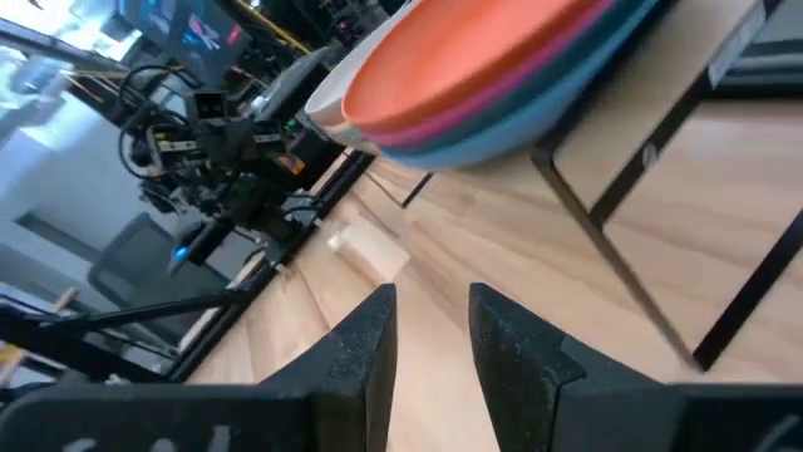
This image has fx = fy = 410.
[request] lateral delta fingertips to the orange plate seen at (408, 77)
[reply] Left: 0.2 inches
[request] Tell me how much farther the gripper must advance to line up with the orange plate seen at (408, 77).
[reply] About 8.7 inches
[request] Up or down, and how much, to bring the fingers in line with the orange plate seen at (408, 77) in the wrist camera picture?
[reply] Up: 2.1 inches
